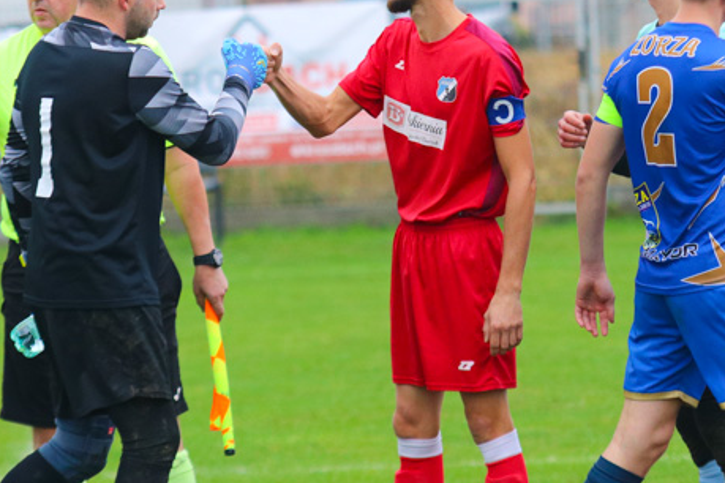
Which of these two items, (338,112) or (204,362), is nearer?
(338,112)

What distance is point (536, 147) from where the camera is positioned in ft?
114

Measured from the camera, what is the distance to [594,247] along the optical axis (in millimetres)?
10305

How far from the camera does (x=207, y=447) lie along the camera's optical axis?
17792 millimetres

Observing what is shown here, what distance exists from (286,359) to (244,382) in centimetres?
163

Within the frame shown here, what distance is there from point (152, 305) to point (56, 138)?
24.6 inches

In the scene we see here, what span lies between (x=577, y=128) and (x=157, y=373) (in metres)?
2.10

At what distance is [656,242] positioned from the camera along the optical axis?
992cm

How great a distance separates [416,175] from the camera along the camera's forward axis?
10872 mm

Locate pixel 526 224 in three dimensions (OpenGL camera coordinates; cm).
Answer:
(56, 6, -1050)

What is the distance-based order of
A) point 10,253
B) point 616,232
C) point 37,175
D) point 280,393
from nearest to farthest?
point 37,175, point 10,253, point 280,393, point 616,232

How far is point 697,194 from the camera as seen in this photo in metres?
9.67

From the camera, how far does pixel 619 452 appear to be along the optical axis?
10062 mm

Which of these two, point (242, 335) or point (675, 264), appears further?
point (242, 335)

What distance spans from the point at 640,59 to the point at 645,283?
76 centimetres

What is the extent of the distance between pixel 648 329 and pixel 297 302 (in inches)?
713

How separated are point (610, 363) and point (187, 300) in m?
9.75

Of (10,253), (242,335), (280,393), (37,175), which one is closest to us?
(37,175)

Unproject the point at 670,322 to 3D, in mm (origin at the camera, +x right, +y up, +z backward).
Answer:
(1003, -265, -9977)

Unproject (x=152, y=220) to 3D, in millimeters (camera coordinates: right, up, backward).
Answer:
(-673, 68, -9836)

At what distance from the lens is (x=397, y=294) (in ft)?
35.9

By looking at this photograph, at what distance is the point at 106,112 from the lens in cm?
944
